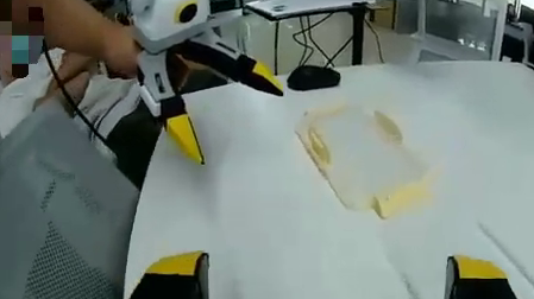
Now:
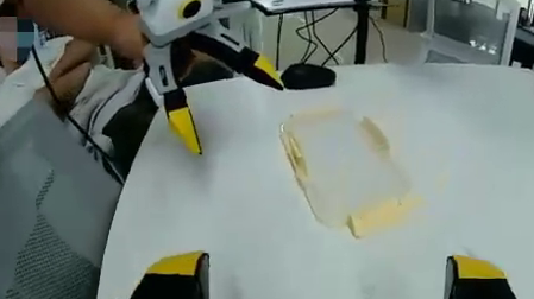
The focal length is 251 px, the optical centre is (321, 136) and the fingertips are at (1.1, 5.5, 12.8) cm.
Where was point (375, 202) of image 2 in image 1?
[395, 186]
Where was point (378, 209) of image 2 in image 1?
[400, 192]
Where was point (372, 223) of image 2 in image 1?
[396, 205]
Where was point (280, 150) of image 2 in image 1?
[297, 145]
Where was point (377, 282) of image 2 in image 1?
[405, 259]
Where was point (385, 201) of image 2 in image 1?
[404, 185]
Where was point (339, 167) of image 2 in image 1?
[357, 157]
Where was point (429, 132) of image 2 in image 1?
[435, 123]
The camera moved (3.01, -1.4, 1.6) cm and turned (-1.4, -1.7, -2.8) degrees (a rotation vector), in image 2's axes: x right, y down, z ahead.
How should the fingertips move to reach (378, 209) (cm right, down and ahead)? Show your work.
Match in image 1: (400, 192)
Lens distortion: small
With the camera's turn undone = (400, 192) rotated by (1.4, 1.7, 2.8) degrees = (405, 190)
Parallax in x = 405 − 378 = 27 px
Pixels from centre = 405 − 321 = 84 px
Depth = (focal length × move right − pixels from centre × move ahead) ÷ parallax = (251 × 3.01 − 84 × 1.6) ÷ 27 = (755.51 − 134.4) ÷ 27 = 621.11 ÷ 27 = 23.0 cm
Right of the camera ≈ 5.5 cm
Down from the camera ≈ 7.1 cm
Offset = (right, down, depth) − fingertips = (5.5, 7.1, 23.0) − (1.1, 5.5, 12.8) = (4.4, 1.6, 10.2) cm
Between the fingers? no
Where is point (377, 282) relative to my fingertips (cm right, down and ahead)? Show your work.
Match in image 1: (405, 259)
Lens distortion: too large to triangulate
Depth by eye ≈ 17.3 cm
Right of the camera ≈ 4.5 cm
Down from the camera ≈ 11.8 cm
Offset = (right, down, depth) − fingertips = (4.5, 11.8, 17.3) − (1.1, 5.5, 12.8) = (3.4, 6.3, 4.5) cm
Between the fingers? no
